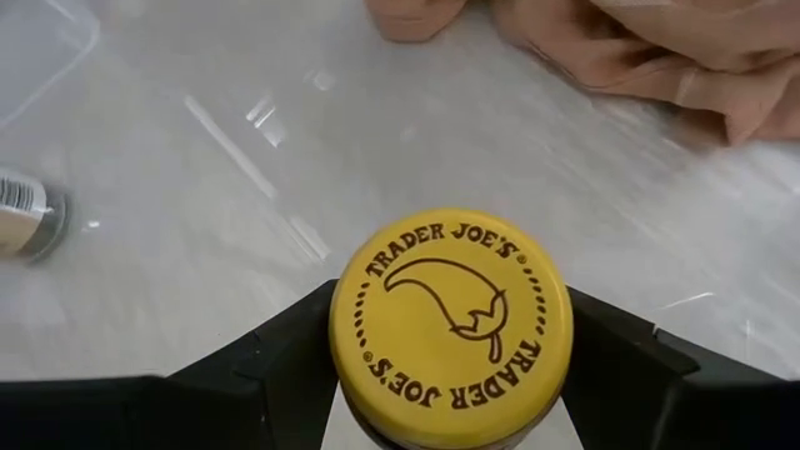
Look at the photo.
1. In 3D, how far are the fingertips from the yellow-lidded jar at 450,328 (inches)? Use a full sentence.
Measured from the fingertips, the yellow-lidded jar at 450,328 is 1.2 in away.
